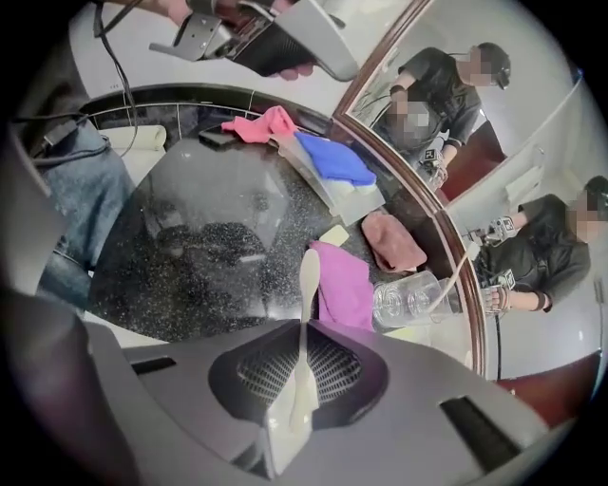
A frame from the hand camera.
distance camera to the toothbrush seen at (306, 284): 10.5 cm
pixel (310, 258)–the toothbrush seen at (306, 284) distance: 2.0 cm
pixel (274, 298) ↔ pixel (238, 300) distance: 4.2 cm
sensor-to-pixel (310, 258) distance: 10.8 cm
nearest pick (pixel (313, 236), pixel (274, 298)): pixel (274, 298)
